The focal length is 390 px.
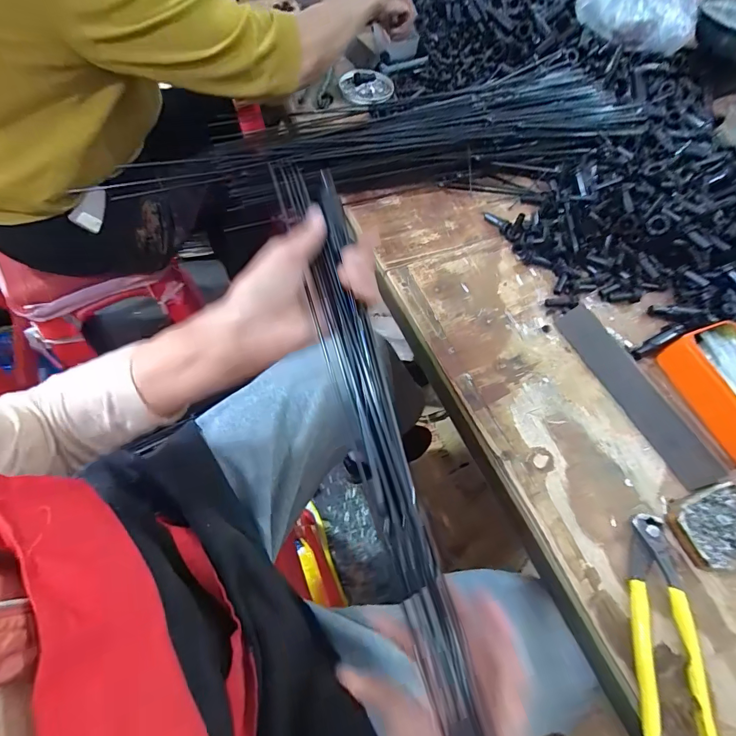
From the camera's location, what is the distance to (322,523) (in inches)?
40.62

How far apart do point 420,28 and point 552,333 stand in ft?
2.204

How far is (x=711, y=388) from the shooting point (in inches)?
16.84

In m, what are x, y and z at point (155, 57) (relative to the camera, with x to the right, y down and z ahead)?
(-0.264, -0.386, 0.482)

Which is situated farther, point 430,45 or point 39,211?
point 430,45

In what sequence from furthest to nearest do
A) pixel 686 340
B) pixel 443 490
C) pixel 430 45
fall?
pixel 443 490
pixel 430 45
pixel 686 340

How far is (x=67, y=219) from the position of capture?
2.074ft

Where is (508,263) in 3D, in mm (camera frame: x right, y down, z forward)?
(184, -138, 518)

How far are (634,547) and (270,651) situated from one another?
1.183ft

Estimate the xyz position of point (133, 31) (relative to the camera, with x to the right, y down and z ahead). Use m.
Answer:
(-0.273, -0.390, 0.450)

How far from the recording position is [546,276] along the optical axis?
1.670 ft

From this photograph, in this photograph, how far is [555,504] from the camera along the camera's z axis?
1.266 feet

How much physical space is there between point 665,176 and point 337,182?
43.3 cm

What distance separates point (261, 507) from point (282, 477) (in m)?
0.043

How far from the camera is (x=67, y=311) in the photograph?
79.4 cm

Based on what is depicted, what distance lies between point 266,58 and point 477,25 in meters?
0.459

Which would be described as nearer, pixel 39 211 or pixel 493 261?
pixel 493 261

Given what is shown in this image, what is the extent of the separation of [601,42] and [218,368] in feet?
2.904

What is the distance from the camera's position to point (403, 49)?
687mm

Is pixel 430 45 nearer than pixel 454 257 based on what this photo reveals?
No

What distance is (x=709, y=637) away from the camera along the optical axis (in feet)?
1.121

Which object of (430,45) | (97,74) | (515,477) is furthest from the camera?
(430,45)

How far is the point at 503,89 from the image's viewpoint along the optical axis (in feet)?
1.948
